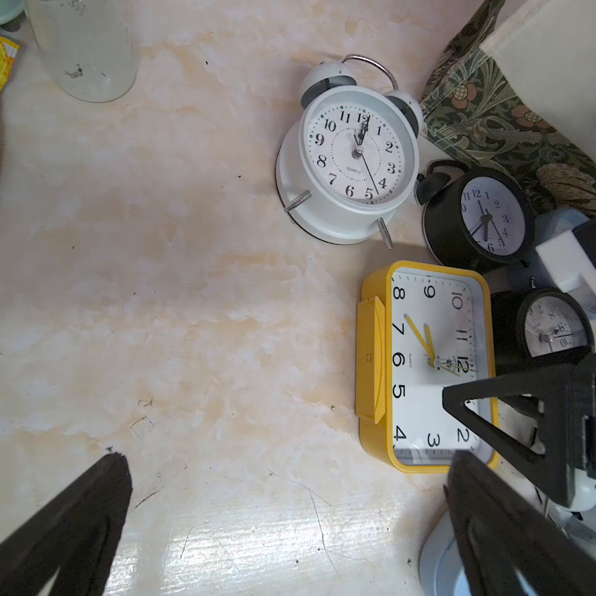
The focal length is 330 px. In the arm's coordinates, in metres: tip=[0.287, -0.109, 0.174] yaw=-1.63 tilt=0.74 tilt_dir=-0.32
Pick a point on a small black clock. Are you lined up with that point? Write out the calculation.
Small black clock: at (552, 331)
Going straight down, the gripper lands at: (232, 411)
Error right in the image ≈ 0.274 m
Error up in the image ≈ 0.058 m
Image right, in the arm's axes = (cos(yaw), sin(yaw)) = (cos(-1.63), sin(-1.63)) = (-0.059, -0.998)
Image up, in the arm's axes = (-sin(yaw), cos(yaw)) = (0.998, -0.059)
Move = error right * image right + error up * image up = 0.274 * (-0.059, -0.998) + 0.058 * (0.998, -0.059) = (0.042, -0.277) m
New position = tip + move = (0.287, -0.109) + (0.042, -0.277) = (0.329, -0.386) m
Distance to move = sqrt(0.042^2 + (-0.277)^2) = 0.280 m
Lined up (within 0.02 m)? 0.280 >= 0.02, so no
